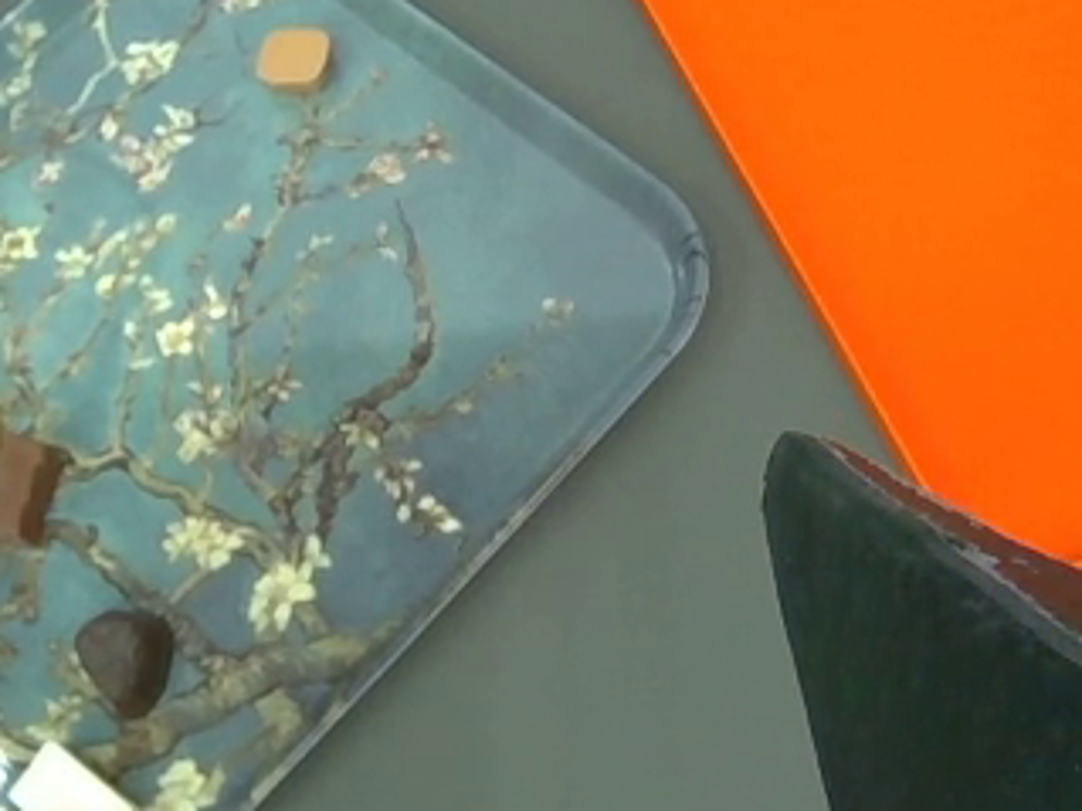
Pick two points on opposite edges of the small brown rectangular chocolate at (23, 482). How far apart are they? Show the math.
Real span: about 3.4 cm
Edges: (5, 541), (36, 444)
Span in the image = sqrt((36 - 5)^2 + (541 - 444)^2) = 102 px
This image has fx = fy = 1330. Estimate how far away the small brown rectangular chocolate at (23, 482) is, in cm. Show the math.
Depth = focal length * real span / span in the image = 1330 * 3.4 / 102 = 44.3 cm
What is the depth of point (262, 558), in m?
0.439
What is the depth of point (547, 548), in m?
0.423
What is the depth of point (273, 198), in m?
0.500
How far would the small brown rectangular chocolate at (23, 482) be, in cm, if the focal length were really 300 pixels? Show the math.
Depth = focal length * real span / span in the image = 300 * 3.4 / 102 = 10.0 cm
